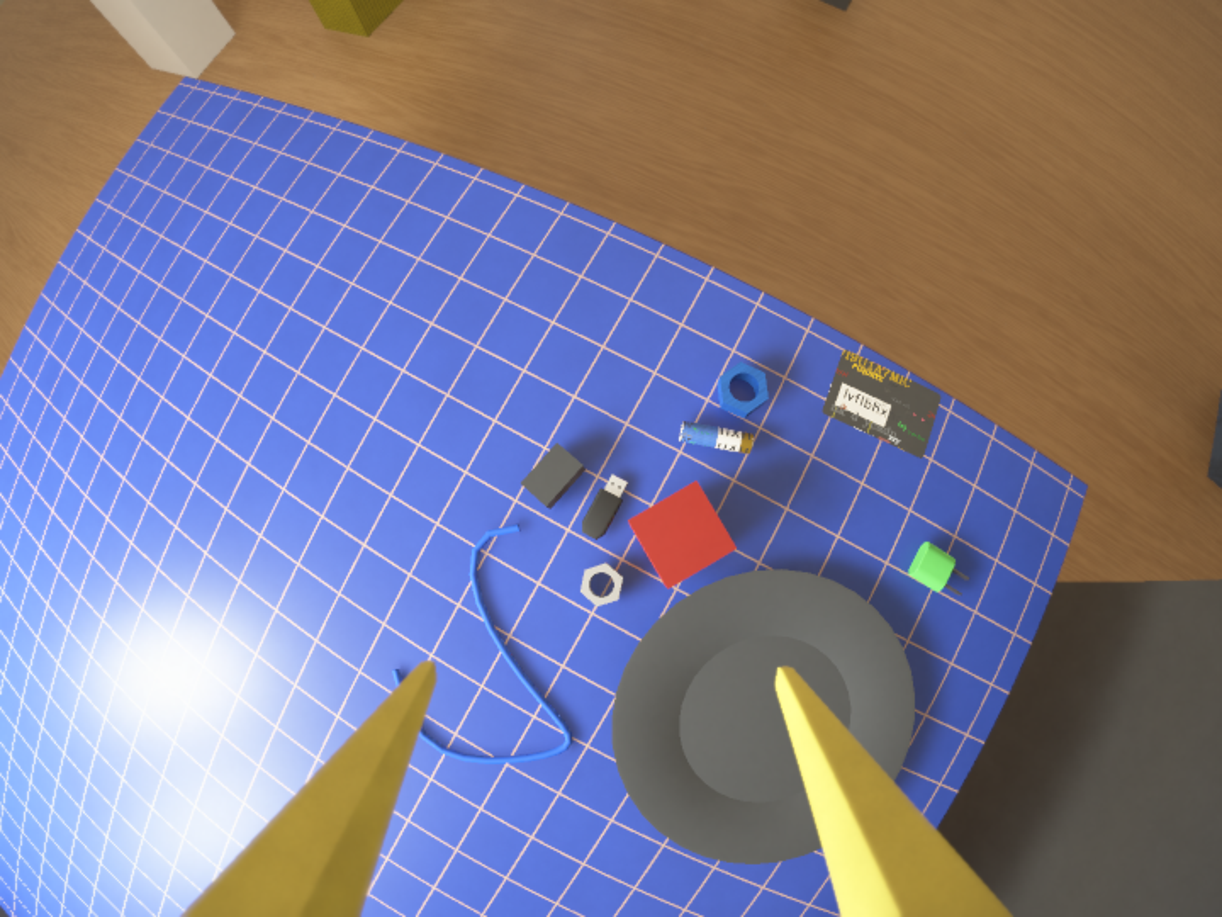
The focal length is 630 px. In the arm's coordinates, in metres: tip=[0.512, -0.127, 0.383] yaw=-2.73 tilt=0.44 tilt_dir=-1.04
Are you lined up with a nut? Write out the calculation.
Nut: pixel (591, 595)
Where the gripper would land: (631, 599)
Gap right in the image ≈ -0.026 m
Gap up in the image ≈ 0.003 m
Image right, in the arm's axes = (cos(yaw), sin(yaw)) = (cos(-2.73), sin(-2.73)) = (-0.916, -0.400)
Image up, in the arm's axes = (-sin(yaw), cos(yaw)) = (0.400, -0.916)
Move = gap right * image right + gap up * image up = -0.026 * (-0.916, -0.400) + 0.003 * (0.400, -0.916) = (0.025, 0.008) m
Goal = tip + move = (0.512, -0.127) + (0.025, 0.008) = (0.537, -0.119) m
Distance to move = sqrt(0.025^2 + 0.008^2) = 0.026 m
Lined up (within 0.02 m)? 0.026 >= 0.02, so no
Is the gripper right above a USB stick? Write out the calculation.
USB stick: pixel (603, 508)
Where the gripper would land: (631, 599)
Gap right in the image ≈ -0.020 m
Gap up in the image ≈ 0.061 m
Image right, in the arm's axes = (cos(yaw), sin(yaw)) = (cos(-2.73), sin(-2.73)) = (-0.916, -0.400)
Image up, in the arm's axes = (-sin(yaw), cos(yaw)) = (0.400, -0.916)
Move = gap right * image right + gap up * image up = -0.020 * (-0.916, -0.400) + 0.061 * (0.400, -0.916) = (0.043, -0.048) m
Goal = tip + move = (0.512, -0.127) + (0.043, -0.048) = (0.555, -0.175) m
Distance to move = sqrt(0.043^2 + (-0.048)^2) = 0.064 m
Lined up (within 0.02 m)? 0.064 >= 0.02, so no
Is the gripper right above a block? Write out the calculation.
Block: pixel (681, 535)
Where the gripper would land: (631, 599)
Gap right in the image ≈ 0.030 m
Gap up in the image ≈ 0.042 m
Image right, in the arm's axes = (cos(yaw), sin(yaw)) = (cos(-2.73), sin(-2.73)) = (-0.916, -0.400)
Image up, in the arm's axes = (-sin(yaw), cos(yaw)) = (0.400, -0.916)
Move = gap right * image right + gap up * image up = 0.030 * (-0.916, -0.400) + 0.042 * (0.400, -0.916) = (-0.011, -0.050) m
Goal = tip + move = (0.512, -0.127) + (-0.011, -0.050) = (0.501, -0.177) m
Distance to move = sqrt((-0.011)^2 + (-0.050)^2) = 0.051 m
Lined up (within 0.02 m)? 0.051 >= 0.02, so no
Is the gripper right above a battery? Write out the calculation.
Battery: pixel (717, 437)
Where the gripper would land: (631, 599)
Gap right in the image ≈ 0.057 m
Gap up in the image ≈ 0.110 m
Image right, in the arm's axes = (cos(yaw), sin(yaw)) = (cos(-2.73), sin(-2.73)) = (-0.916, -0.400)
Image up, in the arm's axes = (-sin(yaw), cos(yaw)) = (0.400, -0.916)
Move = gap right * image right + gap up * image up = 0.057 * (-0.916, -0.400) + 0.110 * (0.400, -0.916) = (-0.008, -0.124) m
Goal = tip + move = (0.512, -0.127) + (-0.008, -0.124) = (0.504, -0.251) m
Distance to move = sqrt((-0.008)^2 + (-0.124)^2) = 0.124 m
Lined up (within 0.02 m)? 0.124 >= 0.02, so no
